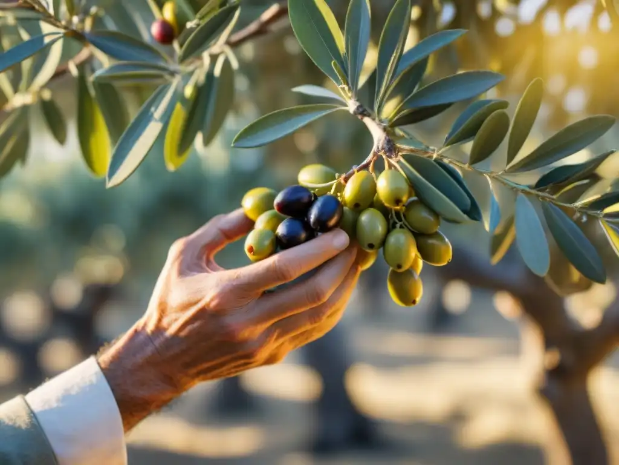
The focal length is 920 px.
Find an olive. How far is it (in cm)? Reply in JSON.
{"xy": [400, 249], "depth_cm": 53.9}
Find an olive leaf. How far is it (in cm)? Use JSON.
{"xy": [280, 123], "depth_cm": 55.3}
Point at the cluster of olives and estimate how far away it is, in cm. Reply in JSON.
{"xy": [359, 218], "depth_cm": 55.2}
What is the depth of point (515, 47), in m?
0.815
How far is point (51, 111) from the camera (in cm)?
75.3
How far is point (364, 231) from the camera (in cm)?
54.3
